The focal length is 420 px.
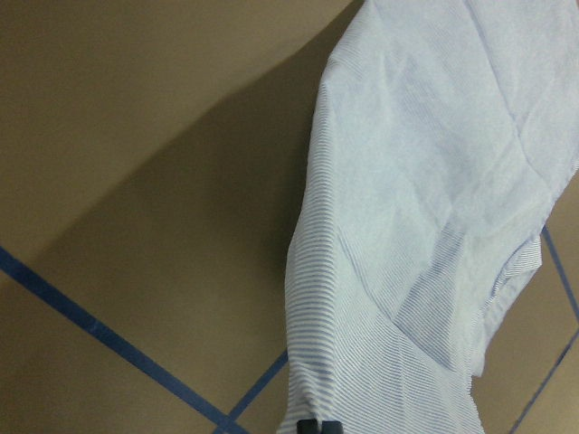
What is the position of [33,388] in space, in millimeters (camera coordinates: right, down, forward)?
(-156, 102, 254)

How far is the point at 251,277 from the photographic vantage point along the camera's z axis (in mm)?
319

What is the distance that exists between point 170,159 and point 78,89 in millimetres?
68

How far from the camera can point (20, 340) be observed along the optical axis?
0.811 feet

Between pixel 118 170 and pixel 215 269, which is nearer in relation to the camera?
pixel 118 170

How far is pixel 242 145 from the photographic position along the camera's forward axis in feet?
0.997

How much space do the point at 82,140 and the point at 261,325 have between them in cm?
18.3

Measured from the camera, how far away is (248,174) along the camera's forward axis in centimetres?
30.8

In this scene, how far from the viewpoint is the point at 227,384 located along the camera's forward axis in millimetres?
322

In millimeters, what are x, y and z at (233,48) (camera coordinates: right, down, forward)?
(-40, -122, 301)

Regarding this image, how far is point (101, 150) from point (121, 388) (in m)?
0.157

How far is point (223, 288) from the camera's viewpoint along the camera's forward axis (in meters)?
0.309

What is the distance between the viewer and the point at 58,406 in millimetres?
262

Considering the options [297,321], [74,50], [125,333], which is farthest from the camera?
[125,333]

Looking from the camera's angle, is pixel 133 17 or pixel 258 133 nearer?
pixel 133 17

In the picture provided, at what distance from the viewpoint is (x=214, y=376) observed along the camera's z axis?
1.036 ft

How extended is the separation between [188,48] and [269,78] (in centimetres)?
6.0

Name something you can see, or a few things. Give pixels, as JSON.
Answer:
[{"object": "cloth", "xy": [434, 227]}]
